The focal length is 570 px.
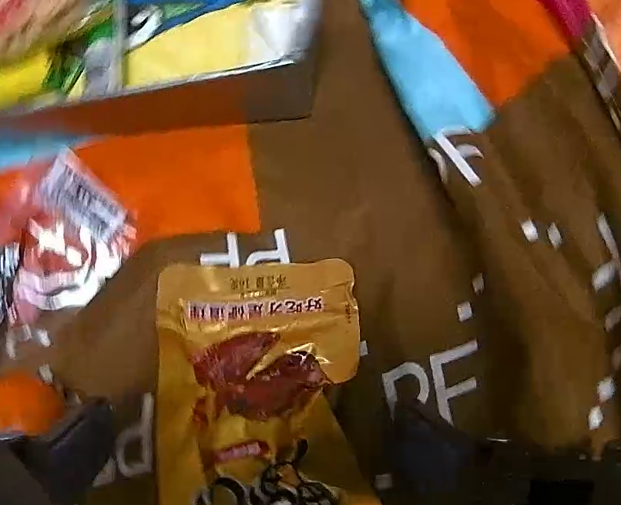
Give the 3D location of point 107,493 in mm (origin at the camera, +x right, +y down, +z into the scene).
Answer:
(-59, 71, 153)

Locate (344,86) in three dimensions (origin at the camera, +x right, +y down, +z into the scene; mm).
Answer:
(14, -66, 224)

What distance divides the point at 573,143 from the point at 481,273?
0.158 ft

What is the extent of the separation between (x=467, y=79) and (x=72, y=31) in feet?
0.567

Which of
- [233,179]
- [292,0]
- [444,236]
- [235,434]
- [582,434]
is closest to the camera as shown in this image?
[582,434]

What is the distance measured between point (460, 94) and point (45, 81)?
0.601 ft

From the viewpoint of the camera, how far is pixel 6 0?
0.235 metres

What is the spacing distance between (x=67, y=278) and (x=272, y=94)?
99 mm

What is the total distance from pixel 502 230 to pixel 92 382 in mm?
134

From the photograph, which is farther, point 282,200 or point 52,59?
point 52,59

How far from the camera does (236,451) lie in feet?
0.484

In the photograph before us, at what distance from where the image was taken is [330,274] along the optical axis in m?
0.179

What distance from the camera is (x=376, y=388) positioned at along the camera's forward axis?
161 millimetres

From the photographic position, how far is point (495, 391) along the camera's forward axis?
0.490 feet

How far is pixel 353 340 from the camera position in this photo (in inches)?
6.55

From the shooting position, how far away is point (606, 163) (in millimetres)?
146

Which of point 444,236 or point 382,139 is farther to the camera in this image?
point 382,139

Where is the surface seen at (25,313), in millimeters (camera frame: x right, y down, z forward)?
(-100, 21, 184)

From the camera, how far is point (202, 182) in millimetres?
206

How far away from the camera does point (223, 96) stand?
20.8cm

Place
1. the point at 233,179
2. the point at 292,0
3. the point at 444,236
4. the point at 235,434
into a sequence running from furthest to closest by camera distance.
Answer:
the point at 292,0 > the point at 233,179 > the point at 444,236 > the point at 235,434

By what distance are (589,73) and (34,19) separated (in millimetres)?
227

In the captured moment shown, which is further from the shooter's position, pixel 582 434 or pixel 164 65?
pixel 164 65
